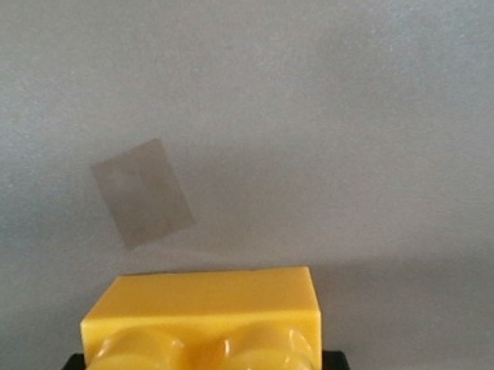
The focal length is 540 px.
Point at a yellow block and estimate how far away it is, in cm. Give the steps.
Pixel: (190, 350)
Opposite edges: (87, 368), (320, 360)
Size in pixels = √((320 − 87)² + (368 − 360)²) = 233 px
Actual size ≈ 5.7 cm
Depth = focal length × actual size / size in pixels = 540 × 5.7 / 233 = 13.2 cm
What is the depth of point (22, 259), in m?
0.173
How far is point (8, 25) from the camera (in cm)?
16.3
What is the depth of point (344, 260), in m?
0.171
